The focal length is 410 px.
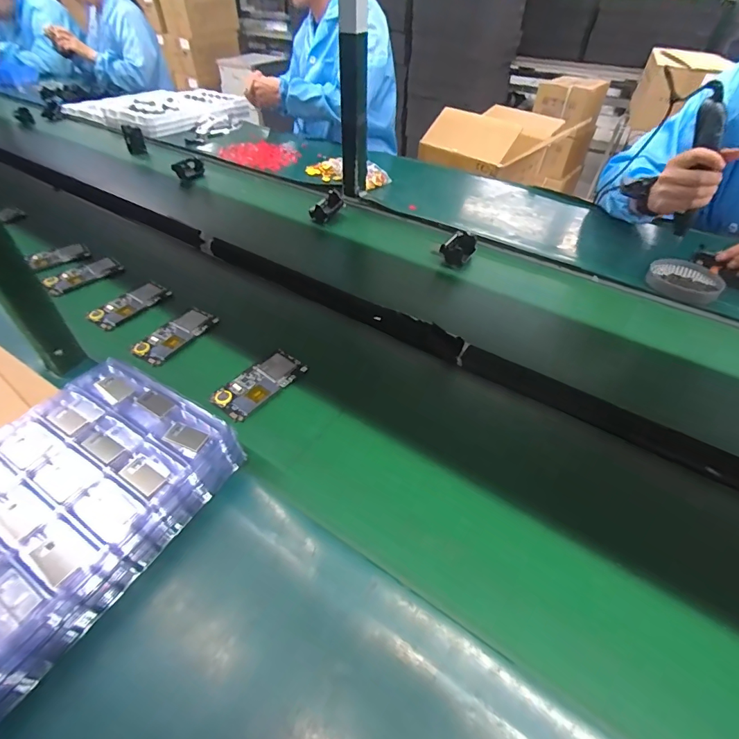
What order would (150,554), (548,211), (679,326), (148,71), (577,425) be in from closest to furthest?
(150,554) < (577,425) < (679,326) < (548,211) < (148,71)

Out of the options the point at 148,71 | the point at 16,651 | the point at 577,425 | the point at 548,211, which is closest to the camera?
the point at 16,651

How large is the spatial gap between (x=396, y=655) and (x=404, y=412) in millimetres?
335

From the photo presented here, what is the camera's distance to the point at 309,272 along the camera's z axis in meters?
1.106

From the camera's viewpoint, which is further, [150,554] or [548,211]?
[548,211]

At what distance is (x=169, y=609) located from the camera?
36.6 cm

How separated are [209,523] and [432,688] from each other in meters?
0.253

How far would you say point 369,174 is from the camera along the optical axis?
3.220 ft

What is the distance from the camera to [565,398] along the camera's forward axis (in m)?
0.611

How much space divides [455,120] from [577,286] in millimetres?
857

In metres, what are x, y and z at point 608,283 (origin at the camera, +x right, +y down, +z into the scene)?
(0.435, -0.156, 0.748)

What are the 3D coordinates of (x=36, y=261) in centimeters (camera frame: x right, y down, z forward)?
(-62.4, -20.3, 77.0)

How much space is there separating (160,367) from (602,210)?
3.097 feet

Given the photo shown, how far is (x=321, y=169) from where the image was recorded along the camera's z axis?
1.053 m

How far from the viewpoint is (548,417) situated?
62.0 cm

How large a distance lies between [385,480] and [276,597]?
0.165m

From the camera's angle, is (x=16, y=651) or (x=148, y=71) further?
(x=148, y=71)

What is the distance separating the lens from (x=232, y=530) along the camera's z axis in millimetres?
412

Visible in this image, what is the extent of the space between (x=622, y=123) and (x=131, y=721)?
2.933m

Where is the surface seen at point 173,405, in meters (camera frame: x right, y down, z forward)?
(-0.214, 0.040, 0.450)

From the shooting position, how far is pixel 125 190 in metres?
1.104

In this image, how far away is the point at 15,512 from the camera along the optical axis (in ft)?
1.229

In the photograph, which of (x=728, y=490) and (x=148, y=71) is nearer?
(x=728, y=490)
